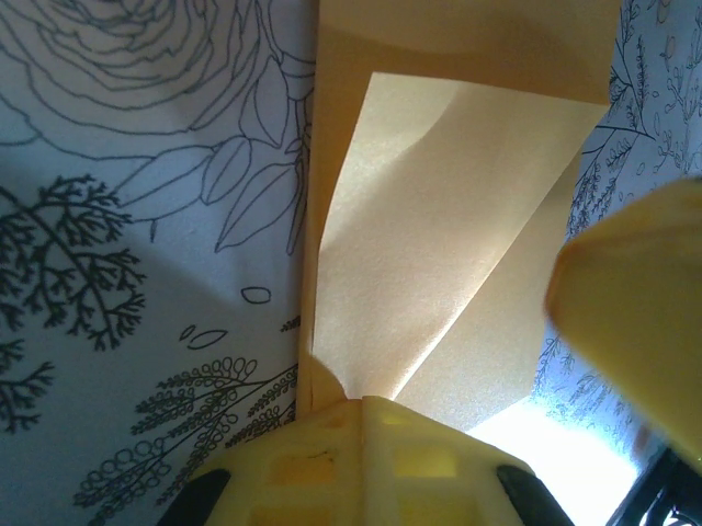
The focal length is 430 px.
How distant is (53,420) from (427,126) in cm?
7.6

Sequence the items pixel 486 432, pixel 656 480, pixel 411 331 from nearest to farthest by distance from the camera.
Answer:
pixel 411 331 < pixel 486 432 < pixel 656 480

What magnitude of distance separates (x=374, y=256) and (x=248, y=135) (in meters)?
0.034

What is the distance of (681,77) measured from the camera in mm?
162

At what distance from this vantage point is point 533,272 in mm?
128

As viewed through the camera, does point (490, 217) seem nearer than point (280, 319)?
No

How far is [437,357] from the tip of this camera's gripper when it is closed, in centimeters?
2.6

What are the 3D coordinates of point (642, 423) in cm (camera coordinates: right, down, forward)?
(18.9, 10.5, 27.8)

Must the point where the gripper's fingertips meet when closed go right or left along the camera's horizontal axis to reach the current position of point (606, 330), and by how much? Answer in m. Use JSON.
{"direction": "right", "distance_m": 0.036}

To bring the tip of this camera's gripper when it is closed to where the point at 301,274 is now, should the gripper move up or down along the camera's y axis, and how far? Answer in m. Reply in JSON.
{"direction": "up", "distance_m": 0.032}

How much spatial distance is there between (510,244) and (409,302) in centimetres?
3.9

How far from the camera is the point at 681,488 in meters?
0.358

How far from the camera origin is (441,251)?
95 mm

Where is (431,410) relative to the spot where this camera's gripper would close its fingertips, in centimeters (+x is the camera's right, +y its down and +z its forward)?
(1.9, 0.5, 2.0)

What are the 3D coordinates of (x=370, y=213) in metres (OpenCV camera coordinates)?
(0.003, -0.009, 0.080)

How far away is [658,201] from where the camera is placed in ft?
0.252

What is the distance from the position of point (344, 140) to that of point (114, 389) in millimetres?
52

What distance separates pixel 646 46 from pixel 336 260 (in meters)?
0.133

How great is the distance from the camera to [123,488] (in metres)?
0.065

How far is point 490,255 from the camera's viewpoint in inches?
4.29

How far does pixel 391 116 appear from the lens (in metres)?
0.077

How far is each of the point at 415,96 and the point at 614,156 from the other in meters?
0.101

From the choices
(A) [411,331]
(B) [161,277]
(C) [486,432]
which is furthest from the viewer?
(C) [486,432]

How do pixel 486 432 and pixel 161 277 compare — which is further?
pixel 486 432

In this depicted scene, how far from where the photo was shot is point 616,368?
2.53 inches

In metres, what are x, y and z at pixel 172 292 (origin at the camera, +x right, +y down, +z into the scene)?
(-0.026, 0.004, 0.062)

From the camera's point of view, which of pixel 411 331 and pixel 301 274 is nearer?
pixel 301 274
